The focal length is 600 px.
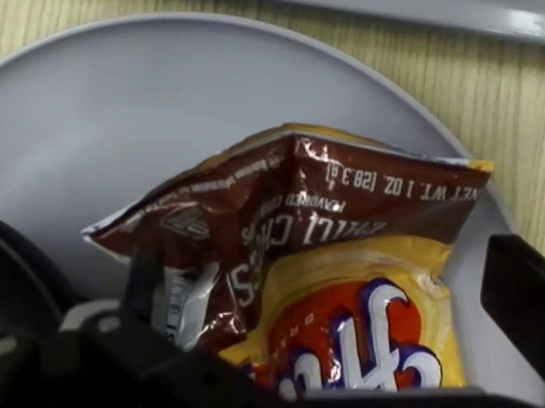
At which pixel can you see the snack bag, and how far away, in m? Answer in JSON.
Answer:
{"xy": [370, 215], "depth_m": 0.178}

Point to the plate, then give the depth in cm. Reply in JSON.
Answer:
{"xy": [175, 71], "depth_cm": 21.8}

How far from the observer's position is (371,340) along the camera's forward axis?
0.201 metres

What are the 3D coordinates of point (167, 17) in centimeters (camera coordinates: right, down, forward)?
(-3.7, -6.6, 20.8)

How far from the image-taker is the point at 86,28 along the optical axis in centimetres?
21.0

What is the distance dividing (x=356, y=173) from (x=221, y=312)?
63mm

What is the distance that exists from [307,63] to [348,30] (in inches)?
0.91

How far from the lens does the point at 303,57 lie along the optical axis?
0.689ft

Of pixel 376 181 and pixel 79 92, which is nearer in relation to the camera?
pixel 376 181

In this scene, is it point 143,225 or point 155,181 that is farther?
point 155,181

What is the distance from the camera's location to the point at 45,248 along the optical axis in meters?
0.225

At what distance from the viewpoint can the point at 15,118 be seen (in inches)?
8.69

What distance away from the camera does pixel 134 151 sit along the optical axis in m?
0.223

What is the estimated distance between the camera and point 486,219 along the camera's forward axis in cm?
20.7

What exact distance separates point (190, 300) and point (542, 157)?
0.133 m

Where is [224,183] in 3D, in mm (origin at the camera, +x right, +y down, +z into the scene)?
(-14, -6, 168)

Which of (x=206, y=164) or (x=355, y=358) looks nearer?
(x=206, y=164)

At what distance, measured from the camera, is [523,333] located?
14.9 cm

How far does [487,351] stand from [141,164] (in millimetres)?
139
